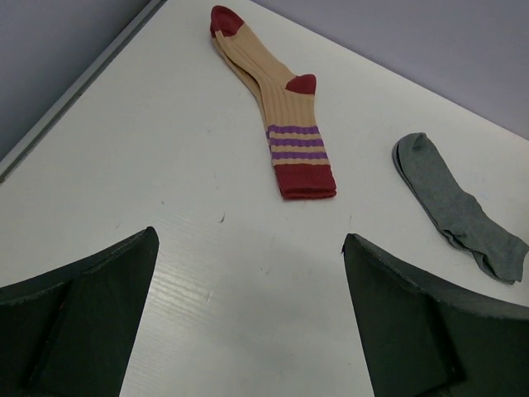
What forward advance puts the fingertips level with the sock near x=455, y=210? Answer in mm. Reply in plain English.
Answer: Only counting the approach direction, the sock near x=455, y=210 is forward of the fingertip plane by 205 mm.
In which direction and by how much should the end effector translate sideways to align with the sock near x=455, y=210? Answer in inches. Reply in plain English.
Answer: Lining my fingers up with the sock near x=455, y=210 takes a sideways move of 11.0 in to the right.
